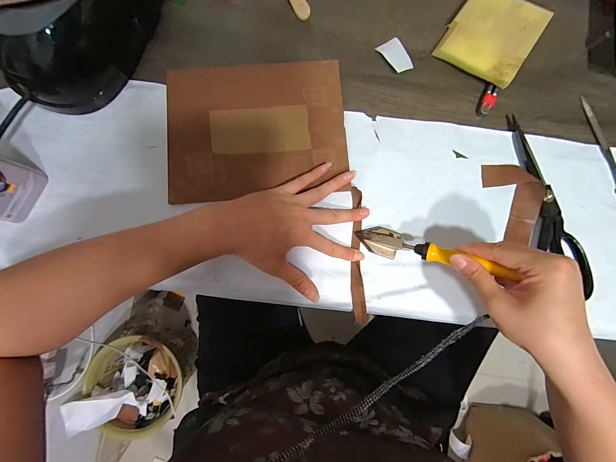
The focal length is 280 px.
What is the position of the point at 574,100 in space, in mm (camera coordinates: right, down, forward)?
(375, -183, 388)

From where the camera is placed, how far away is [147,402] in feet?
2.407

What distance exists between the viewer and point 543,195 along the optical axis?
0.352m

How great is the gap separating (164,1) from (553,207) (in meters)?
0.592

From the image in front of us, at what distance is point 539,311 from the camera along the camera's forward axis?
0.742ft

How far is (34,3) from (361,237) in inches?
16.71

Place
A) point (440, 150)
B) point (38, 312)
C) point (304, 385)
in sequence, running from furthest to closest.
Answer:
point (440, 150) → point (304, 385) → point (38, 312)

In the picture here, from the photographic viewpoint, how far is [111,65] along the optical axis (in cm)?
35.8

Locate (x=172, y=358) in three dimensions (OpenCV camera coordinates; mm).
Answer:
(-373, 351, 757)

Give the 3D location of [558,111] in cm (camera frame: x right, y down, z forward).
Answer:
(35.1, -16.6, 38.6)

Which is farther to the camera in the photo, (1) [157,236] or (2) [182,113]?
(2) [182,113]

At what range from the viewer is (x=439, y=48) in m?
0.379

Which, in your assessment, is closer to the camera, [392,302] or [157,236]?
[157,236]

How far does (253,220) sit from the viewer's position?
0.283 m

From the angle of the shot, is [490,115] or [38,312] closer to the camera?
[38,312]

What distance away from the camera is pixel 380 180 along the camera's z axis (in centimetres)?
36.1

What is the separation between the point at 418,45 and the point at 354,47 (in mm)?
91

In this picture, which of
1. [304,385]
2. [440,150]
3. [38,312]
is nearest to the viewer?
[38,312]

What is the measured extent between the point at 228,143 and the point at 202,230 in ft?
0.507

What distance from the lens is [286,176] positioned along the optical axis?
0.361m

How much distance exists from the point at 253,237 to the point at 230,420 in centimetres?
16.9

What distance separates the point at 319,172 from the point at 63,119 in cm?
33.9

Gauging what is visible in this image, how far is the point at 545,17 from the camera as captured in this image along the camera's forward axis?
36.5cm
